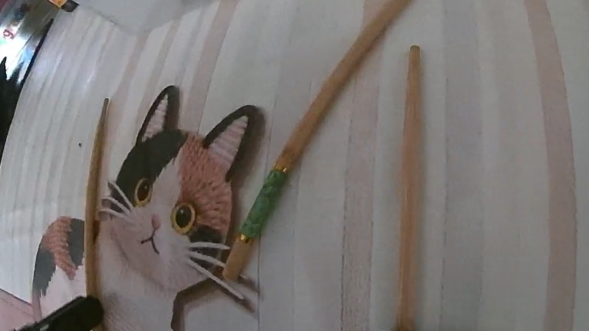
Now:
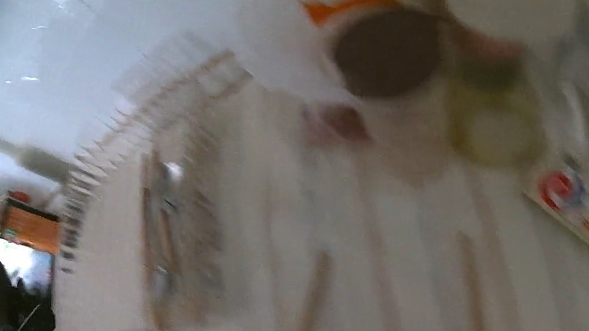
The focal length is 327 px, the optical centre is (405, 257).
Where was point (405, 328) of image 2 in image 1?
[558, 12]
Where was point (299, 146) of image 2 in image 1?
out of view
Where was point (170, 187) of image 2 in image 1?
out of view
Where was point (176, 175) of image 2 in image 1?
out of view
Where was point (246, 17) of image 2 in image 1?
out of view
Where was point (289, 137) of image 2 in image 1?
out of view
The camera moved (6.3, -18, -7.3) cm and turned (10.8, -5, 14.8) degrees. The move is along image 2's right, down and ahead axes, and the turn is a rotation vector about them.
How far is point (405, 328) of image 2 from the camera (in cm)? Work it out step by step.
Same point in image 1: (558, 12)
Lens distortion: too large to triangulate
Depth by eye ≈ 22.2 cm
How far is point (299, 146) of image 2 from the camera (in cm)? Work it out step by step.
Same point in image 1: out of view, so can't triangulate
Depth by eye ≈ 25.5 cm
